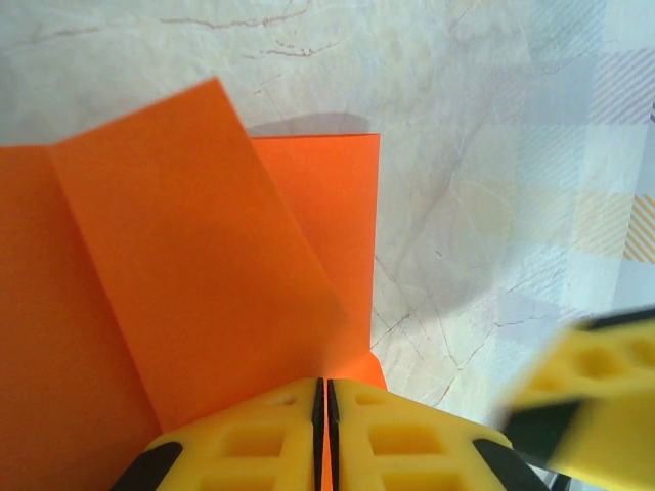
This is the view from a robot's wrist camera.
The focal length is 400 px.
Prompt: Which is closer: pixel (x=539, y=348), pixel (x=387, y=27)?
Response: pixel (x=387, y=27)

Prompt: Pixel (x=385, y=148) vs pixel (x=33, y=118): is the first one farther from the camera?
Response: yep

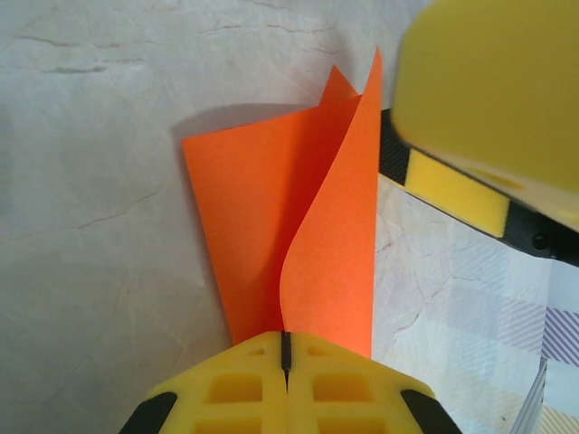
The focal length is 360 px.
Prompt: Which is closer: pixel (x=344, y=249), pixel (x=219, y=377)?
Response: pixel (x=219, y=377)

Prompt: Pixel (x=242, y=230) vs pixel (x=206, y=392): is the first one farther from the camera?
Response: yep

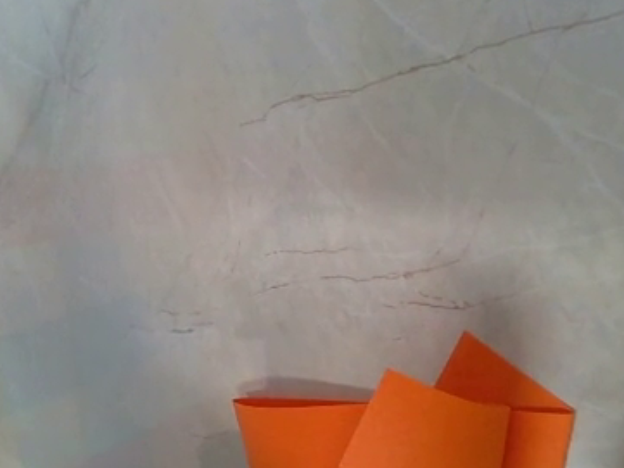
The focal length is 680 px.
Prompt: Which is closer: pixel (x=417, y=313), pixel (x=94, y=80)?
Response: pixel (x=417, y=313)

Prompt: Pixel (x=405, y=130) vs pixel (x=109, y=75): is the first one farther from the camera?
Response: nope

